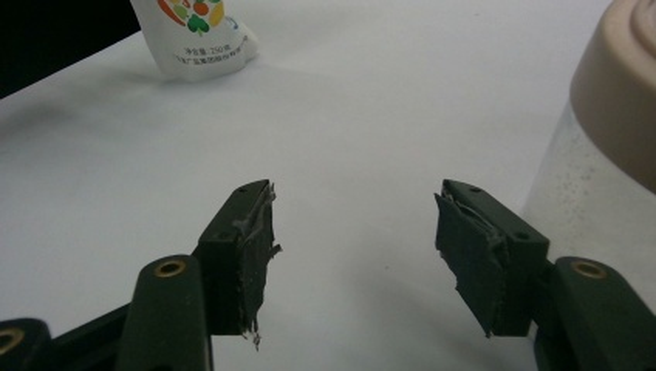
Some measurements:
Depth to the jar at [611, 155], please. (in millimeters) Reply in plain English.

Measured from the camera, the jar at [611, 155] is 64 millimetres away.

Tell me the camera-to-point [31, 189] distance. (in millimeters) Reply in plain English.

The distance from the camera to point [31, 189] is 215 millimetres.

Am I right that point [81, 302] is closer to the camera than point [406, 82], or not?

Yes

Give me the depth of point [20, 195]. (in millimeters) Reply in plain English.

From the lens, point [20, 195] is about 213 millimetres away.

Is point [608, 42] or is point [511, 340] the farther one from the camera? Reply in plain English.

Ranking point [608, 42] and point [511, 340] by depth, the farther comes out as point [511, 340].

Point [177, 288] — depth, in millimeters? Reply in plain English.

In this image, the depth of point [177, 288] is roughly 61 millimetres.

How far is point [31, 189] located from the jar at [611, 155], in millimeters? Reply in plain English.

distance from point [31, 189] to the jar at [611, 155] is roughly 288 millimetres

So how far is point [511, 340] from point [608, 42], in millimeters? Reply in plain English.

Straight-line distance, point [511, 340] to point [608, 42]: 96 millimetres.

